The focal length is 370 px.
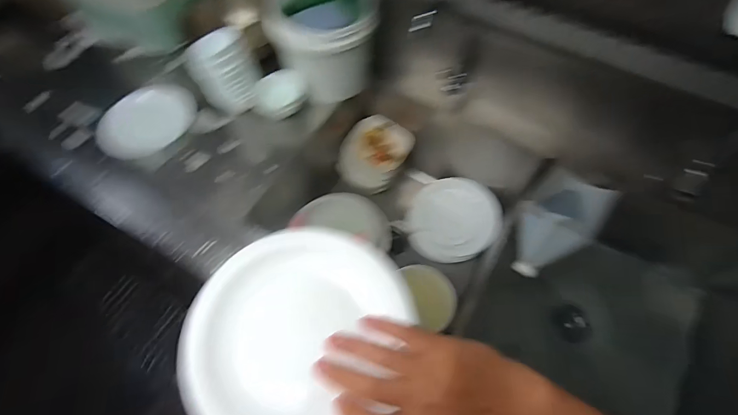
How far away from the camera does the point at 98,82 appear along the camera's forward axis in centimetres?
107.0

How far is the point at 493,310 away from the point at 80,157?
102.5 centimetres

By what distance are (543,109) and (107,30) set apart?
1.19 meters

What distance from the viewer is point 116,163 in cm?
84.3

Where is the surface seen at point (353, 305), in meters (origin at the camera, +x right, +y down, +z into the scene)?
(-0.014, 0.091, 0.348)

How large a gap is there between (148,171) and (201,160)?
0.11m

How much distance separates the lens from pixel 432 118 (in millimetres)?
1067

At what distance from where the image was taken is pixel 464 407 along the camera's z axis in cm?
30.1

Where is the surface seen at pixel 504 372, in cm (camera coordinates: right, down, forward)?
(11.1, 13.5, 30.8)

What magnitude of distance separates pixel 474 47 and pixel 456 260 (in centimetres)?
52.1

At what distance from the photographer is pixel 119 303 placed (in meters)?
1.70

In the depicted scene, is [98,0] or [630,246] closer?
[630,246]

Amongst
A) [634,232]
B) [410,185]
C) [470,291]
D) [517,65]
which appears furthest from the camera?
[410,185]

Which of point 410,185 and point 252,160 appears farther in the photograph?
point 410,185

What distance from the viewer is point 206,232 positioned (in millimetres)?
787

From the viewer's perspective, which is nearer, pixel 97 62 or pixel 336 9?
pixel 336 9

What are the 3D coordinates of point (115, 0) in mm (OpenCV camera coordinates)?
(-701, -572, 1037)

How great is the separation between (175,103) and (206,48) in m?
0.17

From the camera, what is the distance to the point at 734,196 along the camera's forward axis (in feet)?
2.04

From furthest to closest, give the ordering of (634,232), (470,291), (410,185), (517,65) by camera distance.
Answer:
(410,185) > (470,291) > (517,65) > (634,232)

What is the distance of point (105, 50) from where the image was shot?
1.06 metres

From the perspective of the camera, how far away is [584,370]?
841 mm

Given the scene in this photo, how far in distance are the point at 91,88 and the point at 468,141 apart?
1.08 metres
